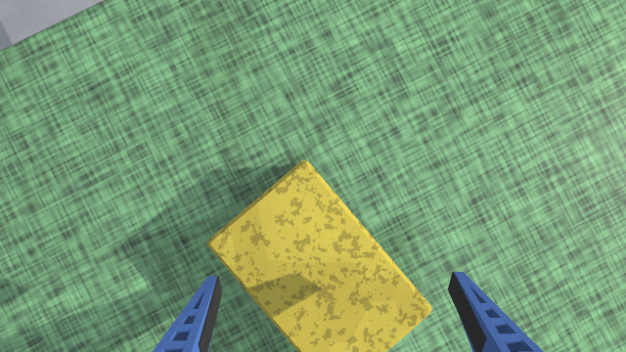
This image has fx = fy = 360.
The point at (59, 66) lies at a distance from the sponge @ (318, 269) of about 188 mm.
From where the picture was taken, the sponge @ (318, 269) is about 182 mm away.
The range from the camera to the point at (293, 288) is 182 mm.
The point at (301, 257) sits 182 mm from the camera.
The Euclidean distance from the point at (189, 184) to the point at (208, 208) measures 18 mm.
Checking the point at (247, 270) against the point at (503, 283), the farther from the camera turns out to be the point at (503, 283).
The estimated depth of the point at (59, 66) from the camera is 208 mm.
